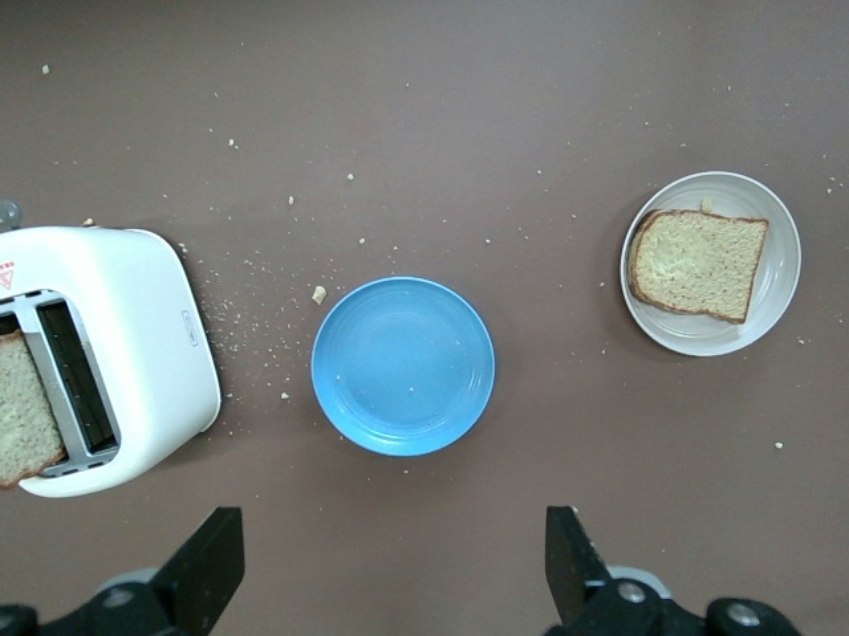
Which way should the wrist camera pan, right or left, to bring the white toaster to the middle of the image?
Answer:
Left.
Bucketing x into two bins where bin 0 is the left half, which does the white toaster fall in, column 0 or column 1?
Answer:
Column 0.
